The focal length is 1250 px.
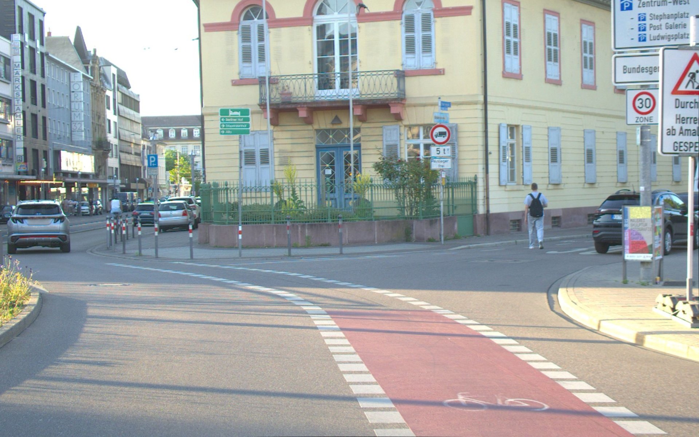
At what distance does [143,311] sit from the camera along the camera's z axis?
17.6m

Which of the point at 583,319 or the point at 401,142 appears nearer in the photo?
the point at 583,319

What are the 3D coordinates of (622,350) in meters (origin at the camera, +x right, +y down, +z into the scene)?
(3.09, 1.52, 13.97)

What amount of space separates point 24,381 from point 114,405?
1.48m

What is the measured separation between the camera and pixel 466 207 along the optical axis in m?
38.8

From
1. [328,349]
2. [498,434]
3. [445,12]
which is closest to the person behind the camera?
[498,434]

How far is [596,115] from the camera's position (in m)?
47.5

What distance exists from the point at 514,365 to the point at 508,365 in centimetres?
7

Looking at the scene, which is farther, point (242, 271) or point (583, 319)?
point (242, 271)

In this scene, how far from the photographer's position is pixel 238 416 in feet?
30.4

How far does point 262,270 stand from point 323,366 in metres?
16.1

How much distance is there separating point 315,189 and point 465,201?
5527 mm

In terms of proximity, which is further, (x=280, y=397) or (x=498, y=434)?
(x=280, y=397)

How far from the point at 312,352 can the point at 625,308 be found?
19.5 feet

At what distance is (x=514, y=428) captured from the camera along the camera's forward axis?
8878mm

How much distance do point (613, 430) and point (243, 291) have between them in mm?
13418

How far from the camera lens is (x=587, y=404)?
10019 mm

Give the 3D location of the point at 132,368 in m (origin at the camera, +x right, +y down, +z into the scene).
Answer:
(-2.02, 1.44, 11.70)

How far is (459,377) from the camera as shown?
11.4 m

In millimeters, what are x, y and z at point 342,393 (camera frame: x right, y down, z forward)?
(-45, 1495, 10471)

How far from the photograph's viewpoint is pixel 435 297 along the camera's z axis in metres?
20.2

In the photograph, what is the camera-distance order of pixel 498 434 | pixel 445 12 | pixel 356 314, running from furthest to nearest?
pixel 445 12
pixel 356 314
pixel 498 434

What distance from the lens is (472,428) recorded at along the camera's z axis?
8868mm
